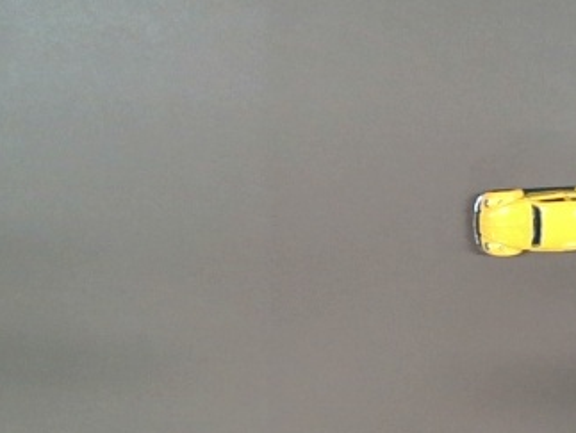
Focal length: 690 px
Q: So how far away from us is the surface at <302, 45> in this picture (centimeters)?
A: 50.8
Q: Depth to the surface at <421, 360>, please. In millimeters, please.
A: 529
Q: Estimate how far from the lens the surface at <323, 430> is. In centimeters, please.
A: 55.1
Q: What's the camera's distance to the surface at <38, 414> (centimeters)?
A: 58.8
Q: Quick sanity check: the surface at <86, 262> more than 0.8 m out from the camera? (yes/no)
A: no
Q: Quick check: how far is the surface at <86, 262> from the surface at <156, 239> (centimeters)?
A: 5.8
